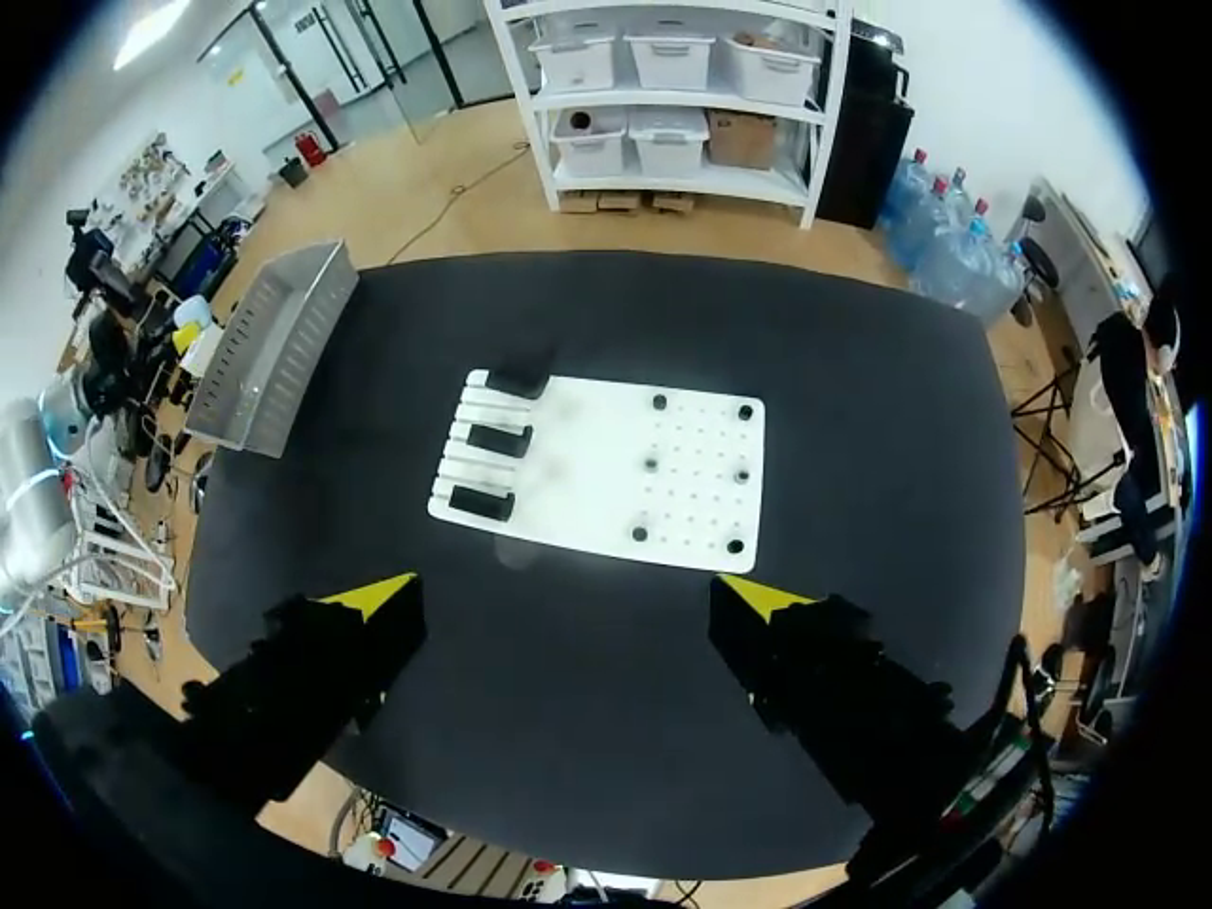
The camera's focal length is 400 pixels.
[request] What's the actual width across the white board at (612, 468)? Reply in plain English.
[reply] The white board at (612, 468) measures 15.6 cm across.
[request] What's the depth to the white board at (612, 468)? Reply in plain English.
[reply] The range from the camera to the white board at (612, 468) is 34.6 cm.
